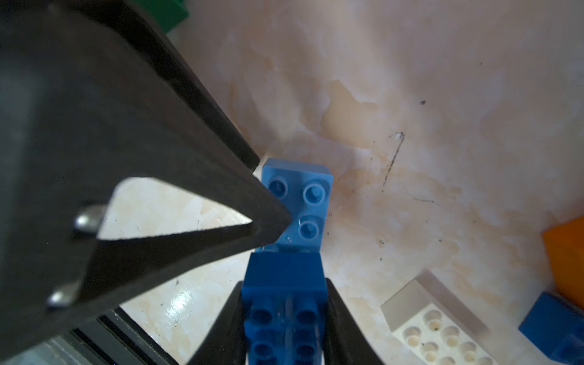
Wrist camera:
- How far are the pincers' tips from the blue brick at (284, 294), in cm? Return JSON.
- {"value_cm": 2.3}
